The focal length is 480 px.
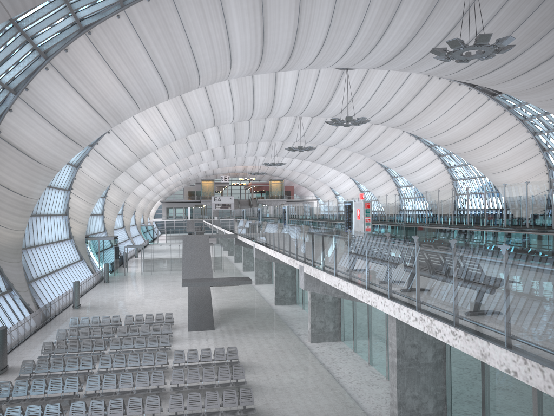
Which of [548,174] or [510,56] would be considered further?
[548,174]

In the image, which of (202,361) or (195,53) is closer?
(202,361)

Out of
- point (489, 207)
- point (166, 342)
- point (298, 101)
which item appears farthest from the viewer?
point (298, 101)

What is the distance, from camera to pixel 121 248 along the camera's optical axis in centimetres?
5049

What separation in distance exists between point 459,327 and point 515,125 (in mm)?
49083

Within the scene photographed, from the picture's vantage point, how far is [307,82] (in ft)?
146

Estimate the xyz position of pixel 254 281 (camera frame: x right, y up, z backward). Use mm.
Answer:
(-2120, -6972, -45293)

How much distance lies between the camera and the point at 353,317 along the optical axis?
22.3 m

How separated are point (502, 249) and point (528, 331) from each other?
2.74 feet

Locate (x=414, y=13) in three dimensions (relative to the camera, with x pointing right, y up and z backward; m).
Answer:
(8.02, 11.33, -27.95)

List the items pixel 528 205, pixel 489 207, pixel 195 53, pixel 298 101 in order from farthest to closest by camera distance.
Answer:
1. pixel 298 101
2. pixel 195 53
3. pixel 489 207
4. pixel 528 205

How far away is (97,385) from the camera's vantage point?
1697 cm

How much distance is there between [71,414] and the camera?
15442mm

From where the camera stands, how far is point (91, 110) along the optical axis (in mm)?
26912

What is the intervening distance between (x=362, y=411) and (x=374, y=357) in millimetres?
4684

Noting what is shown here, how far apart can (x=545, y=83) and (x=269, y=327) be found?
26279 mm

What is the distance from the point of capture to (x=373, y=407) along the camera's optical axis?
15.9 metres

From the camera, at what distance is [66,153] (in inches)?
1125

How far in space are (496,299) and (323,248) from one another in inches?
257

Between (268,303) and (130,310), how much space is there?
944cm

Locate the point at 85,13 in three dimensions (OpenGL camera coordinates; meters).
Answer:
(-8.61, 8.73, -21.54)

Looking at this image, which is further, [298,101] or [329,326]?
[298,101]

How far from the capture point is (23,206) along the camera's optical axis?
91.6 feet
